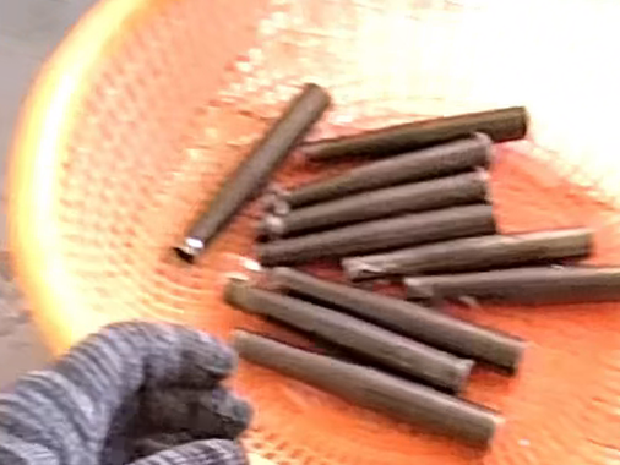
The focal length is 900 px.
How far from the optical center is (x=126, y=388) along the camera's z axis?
0.287m

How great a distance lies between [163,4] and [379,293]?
20.3 centimetres

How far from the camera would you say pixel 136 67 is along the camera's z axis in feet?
1.725

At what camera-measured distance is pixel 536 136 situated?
1.984 feet

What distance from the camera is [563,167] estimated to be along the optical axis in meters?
0.597

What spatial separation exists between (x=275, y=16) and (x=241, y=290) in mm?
186

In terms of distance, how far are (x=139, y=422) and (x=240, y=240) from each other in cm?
26.4

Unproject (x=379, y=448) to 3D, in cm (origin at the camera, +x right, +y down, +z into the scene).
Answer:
(3.7, 11.6, 47.2)

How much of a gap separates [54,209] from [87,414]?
19.0 centimetres

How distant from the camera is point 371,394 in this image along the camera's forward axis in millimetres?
485

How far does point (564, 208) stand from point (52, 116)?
1.030ft

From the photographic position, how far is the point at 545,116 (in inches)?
23.58

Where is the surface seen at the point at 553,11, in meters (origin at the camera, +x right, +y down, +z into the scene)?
(0.153, -0.137, 0.577)

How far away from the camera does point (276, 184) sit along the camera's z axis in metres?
0.574

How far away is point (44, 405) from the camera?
0.853 ft

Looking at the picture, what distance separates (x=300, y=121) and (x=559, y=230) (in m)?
0.177

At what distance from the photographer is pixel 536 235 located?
53.9 cm

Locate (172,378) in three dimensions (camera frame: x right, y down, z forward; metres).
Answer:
(-0.047, 0.050, 0.306)
